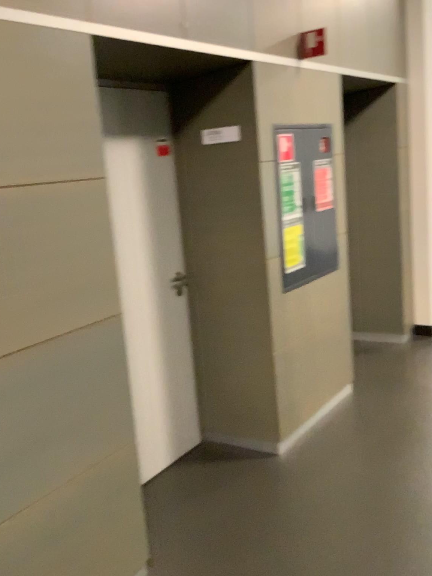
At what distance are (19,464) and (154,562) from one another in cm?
93

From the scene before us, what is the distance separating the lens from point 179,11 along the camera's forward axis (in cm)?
241

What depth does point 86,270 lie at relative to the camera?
207cm

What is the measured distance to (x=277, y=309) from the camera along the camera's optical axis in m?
3.24

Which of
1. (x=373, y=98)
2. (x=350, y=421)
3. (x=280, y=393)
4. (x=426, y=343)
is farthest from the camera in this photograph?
(x=426, y=343)

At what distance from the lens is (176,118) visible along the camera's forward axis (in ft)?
10.5

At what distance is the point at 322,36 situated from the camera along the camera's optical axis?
136 inches

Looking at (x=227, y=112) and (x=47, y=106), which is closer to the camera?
(x=47, y=106)

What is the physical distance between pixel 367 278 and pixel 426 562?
2.83 m

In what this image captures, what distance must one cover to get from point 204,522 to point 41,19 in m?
2.17

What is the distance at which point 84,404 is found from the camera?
6.90 ft

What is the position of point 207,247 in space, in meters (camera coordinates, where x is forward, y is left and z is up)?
(3.33, 0.05, 0.22)

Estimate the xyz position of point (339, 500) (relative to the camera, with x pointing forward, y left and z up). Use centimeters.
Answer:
(287, -58, -99)

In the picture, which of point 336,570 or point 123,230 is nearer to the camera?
point 336,570

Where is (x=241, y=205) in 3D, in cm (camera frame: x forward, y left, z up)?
(316, -13, 43)

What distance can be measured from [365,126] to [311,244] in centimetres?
173

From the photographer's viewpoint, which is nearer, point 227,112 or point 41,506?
point 41,506

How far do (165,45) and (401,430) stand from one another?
2.46 metres

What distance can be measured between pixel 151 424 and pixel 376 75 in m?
2.82

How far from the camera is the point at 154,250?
10.3 feet

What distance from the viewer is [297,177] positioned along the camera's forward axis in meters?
3.33

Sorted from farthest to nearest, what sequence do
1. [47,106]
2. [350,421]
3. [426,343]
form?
[426,343]
[350,421]
[47,106]

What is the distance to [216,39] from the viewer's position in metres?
2.63
